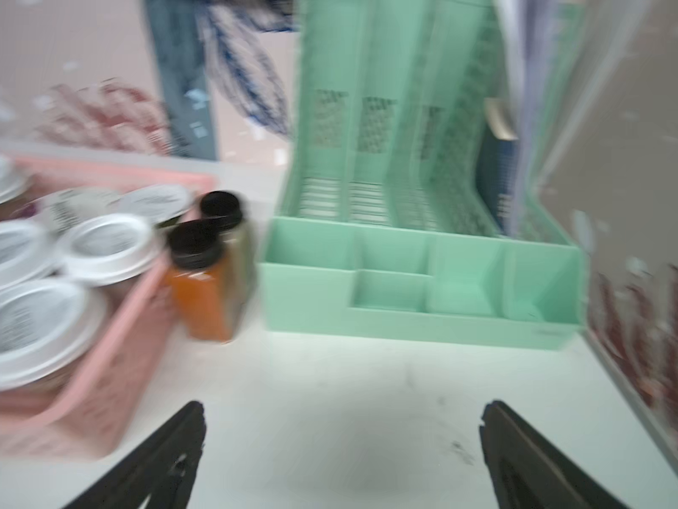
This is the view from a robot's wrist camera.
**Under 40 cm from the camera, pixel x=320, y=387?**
Yes.

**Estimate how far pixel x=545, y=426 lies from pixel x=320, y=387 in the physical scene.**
21.1 cm.

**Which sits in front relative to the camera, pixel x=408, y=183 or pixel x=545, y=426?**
Pixel x=545, y=426.

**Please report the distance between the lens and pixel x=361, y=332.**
30.0 cm.

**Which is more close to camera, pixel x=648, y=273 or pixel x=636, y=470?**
Pixel x=636, y=470.

